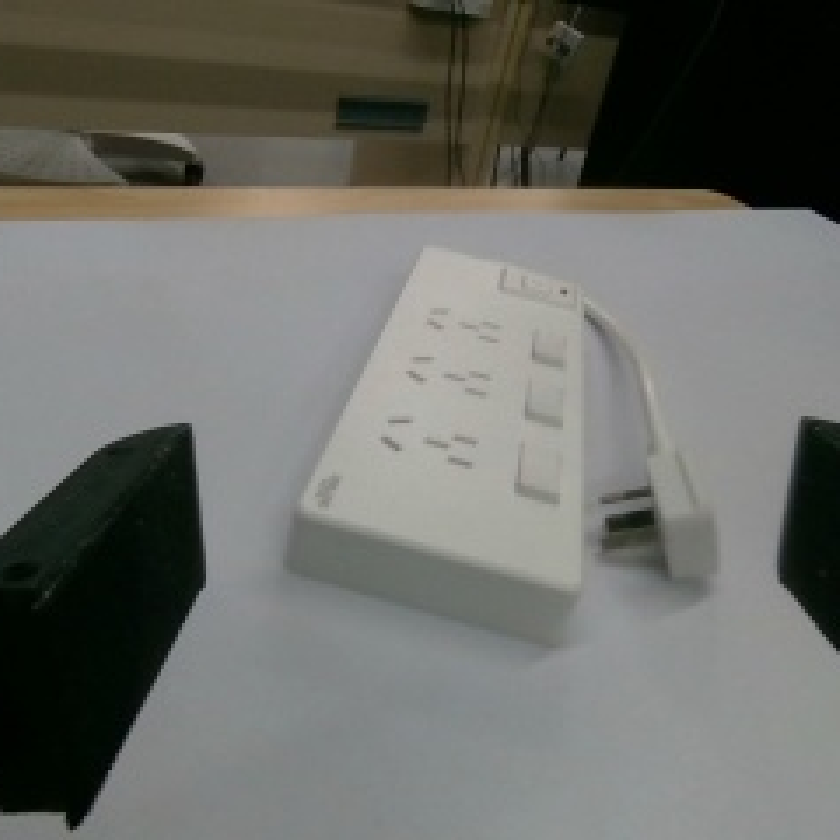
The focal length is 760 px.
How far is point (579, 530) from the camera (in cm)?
23.6
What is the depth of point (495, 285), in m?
0.366
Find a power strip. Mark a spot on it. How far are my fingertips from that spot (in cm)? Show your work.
Where the fingertips would meet: pixel (474, 470), depth ~ 11.4 cm
Power strip: pixel (442, 498), depth ~ 23.5 cm
Ahead = object depth - fingertip depth = 23.5 - 11.4 = 12.1 cm
Right of the fingertips ~ 0.0 cm
Down from the fingertips ~ 1.7 cm
Straight-line distance = sqrt(ahead**2 + right**2 + down**2) = sqrt(12.1**2 + 0.0**2 + 1.7**2) = 12.2 cm
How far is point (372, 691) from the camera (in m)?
0.204
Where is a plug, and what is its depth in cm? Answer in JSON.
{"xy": [673, 523], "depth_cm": 24.1}
